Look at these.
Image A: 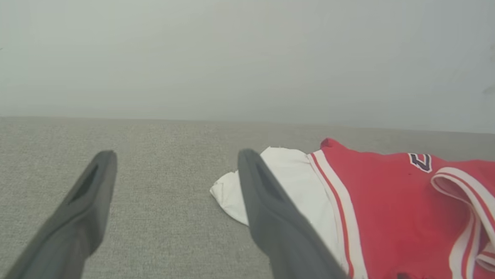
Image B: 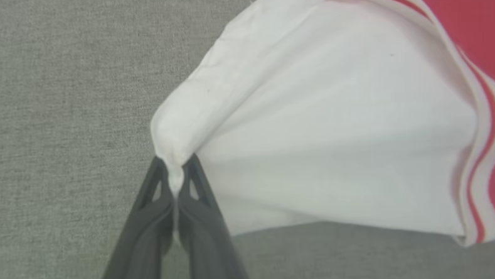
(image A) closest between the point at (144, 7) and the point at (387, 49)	the point at (144, 7)
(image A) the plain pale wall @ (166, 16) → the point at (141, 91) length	152 mm
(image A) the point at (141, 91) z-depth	591 mm
